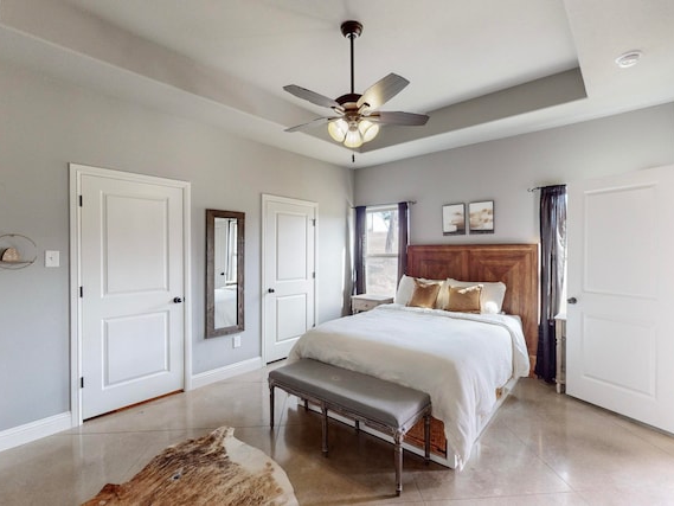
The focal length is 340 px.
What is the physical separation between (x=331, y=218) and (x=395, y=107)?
6.23 feet

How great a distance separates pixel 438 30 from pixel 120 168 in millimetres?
2862

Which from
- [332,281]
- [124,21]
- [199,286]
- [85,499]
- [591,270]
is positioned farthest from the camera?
[332,281]

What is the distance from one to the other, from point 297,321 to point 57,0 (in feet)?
12.3

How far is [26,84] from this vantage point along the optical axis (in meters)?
2.58

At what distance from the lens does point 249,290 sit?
4.07 meters

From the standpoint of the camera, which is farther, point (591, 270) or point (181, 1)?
point (591, 270)

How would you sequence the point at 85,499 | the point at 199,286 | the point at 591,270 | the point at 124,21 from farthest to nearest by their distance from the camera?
1. the point at 199,286
2. the point at 591,270
3. the point at 124,21
4. the point at 85,499

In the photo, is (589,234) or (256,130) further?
(256,130)

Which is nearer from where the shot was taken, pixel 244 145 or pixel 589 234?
pixel 589 234

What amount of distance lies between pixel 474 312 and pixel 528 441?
4.49 feet

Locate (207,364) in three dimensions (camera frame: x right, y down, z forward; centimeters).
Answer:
(-139, 120, 371)

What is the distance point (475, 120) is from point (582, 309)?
2144 millimetres

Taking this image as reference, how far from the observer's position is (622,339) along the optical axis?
279 centimetres

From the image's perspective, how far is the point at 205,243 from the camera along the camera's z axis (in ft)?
12.0

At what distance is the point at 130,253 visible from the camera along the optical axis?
3.15 m

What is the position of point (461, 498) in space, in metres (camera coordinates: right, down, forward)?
(0.72, 1.41, 1.93)

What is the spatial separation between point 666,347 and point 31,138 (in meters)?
5.08

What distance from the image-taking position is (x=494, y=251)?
156 inches

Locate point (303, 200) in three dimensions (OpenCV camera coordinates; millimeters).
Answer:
(-452, -716, 4680)

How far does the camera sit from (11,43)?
88.3 inches

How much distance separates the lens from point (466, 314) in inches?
135

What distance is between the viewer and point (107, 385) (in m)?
3.02
